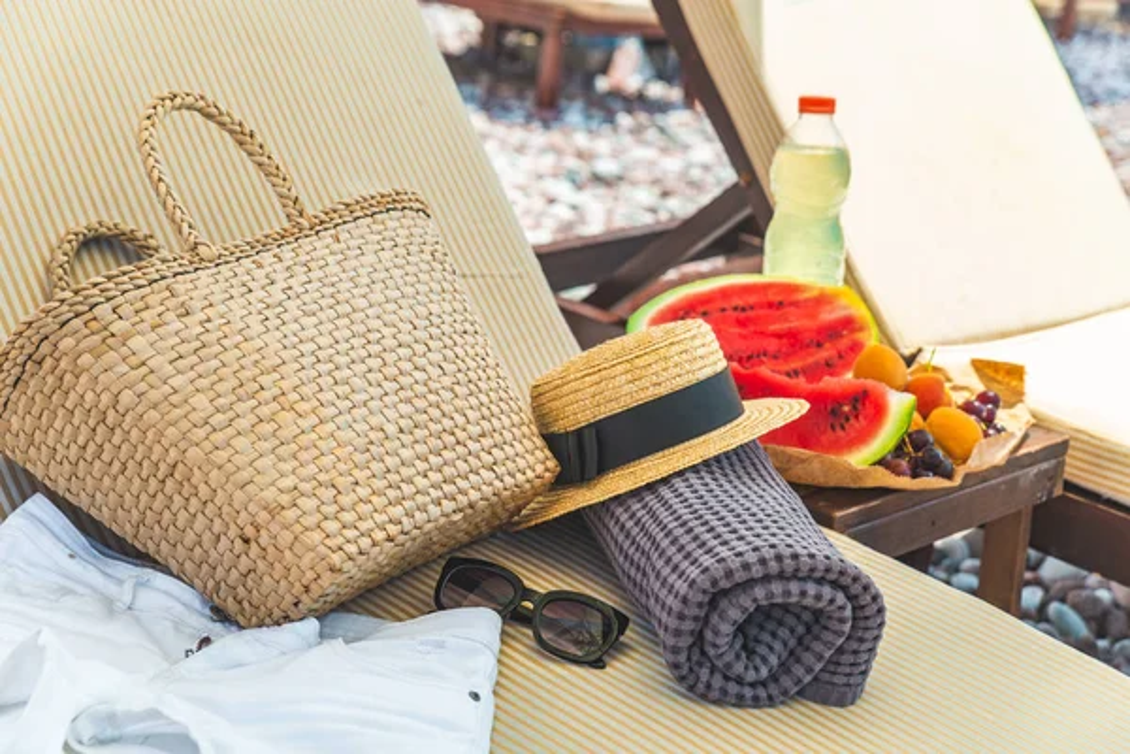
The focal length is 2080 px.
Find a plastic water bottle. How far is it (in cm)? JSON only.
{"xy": [808, 196], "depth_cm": 229.8}
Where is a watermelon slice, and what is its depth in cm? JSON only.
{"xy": [771, 323], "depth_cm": 216.2}
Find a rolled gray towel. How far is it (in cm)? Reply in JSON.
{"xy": [742, 583], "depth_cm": 156.3}
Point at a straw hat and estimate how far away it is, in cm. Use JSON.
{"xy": [643, 415], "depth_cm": 173.3}
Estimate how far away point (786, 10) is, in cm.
244.3
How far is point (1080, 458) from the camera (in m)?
2.078
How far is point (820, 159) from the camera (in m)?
2.288
